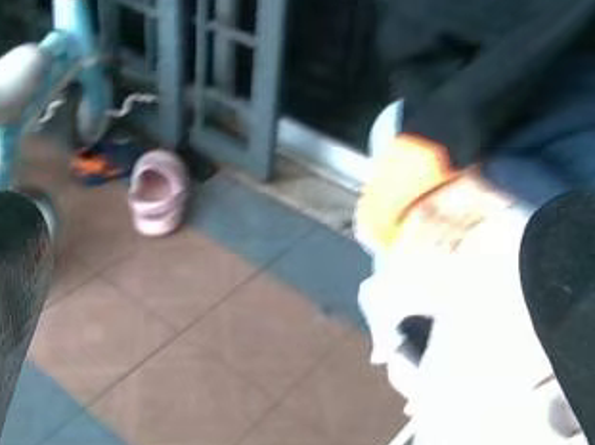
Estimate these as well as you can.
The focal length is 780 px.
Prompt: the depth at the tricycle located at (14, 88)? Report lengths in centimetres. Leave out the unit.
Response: 115.1

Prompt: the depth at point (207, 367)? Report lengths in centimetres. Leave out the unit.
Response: 110.7

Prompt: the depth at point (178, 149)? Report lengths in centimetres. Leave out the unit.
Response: 143.5

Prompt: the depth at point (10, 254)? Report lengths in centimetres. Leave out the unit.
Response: 8.3

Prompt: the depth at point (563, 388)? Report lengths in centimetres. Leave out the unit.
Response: 9.7

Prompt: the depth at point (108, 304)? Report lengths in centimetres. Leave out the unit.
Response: 117.3

